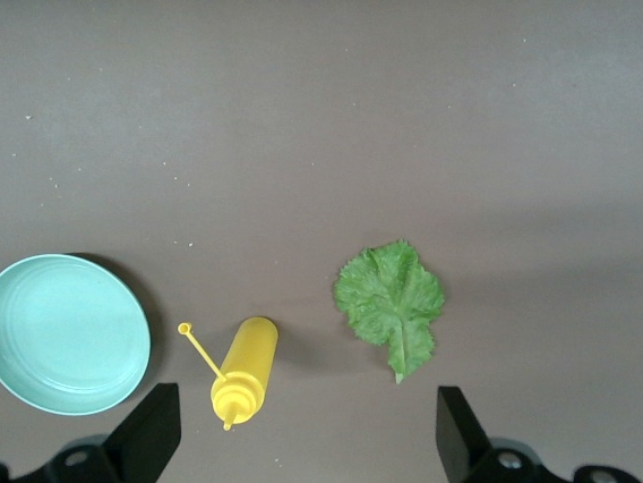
Swiping on a touchscreen showing this image from the green lettuce leaf straight over to the yellow squeeze bottle located at (241, 382), would the swipe go right or left?
left
Compared with panning right, does panning the camera left carry more or less chance of the mint green plate located at (62, 328) blocking the middle of the view?
more
Because of the mint green plate located at (62, 328), which side of the frame is the risky lane, right or left?
left
Taking error as where the robot ended minus where it should be, in image x increasing rightward: if it should be at the yellow squeeze bottle located at (241, 382) but ended at the green lettuce leaf, is the error negative or positive?
positive
